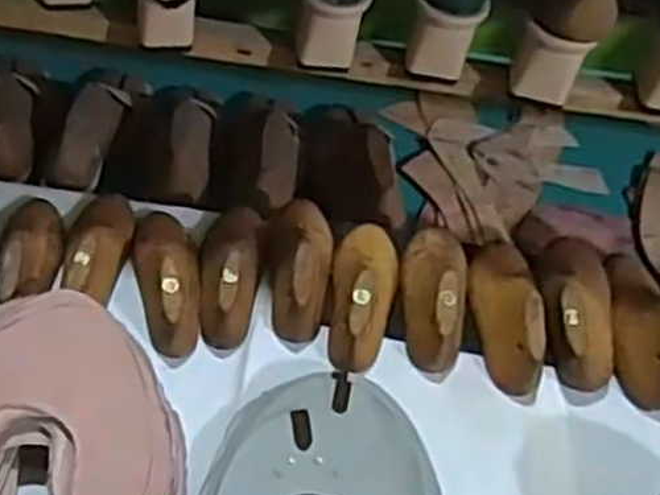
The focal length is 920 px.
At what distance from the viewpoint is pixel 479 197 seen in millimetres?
1068

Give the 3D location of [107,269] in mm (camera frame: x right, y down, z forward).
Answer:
(-184, 19, 734)

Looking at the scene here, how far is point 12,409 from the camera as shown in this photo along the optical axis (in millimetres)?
602

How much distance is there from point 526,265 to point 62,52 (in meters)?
0.596

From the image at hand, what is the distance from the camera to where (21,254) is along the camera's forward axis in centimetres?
69.4

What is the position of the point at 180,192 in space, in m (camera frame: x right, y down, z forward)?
(-0.148, -0.053, 0.881)

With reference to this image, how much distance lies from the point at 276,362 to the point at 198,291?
0.276 ft

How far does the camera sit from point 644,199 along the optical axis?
43.78 inches

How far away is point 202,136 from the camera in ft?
3.070

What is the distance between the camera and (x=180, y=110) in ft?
3.008

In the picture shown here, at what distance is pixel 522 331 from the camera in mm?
751

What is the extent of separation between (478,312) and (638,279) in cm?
13.7

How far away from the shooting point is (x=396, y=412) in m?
0.687

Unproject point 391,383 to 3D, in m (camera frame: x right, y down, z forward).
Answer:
(0.042, 0.106, 0.732)

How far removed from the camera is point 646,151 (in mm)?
1162
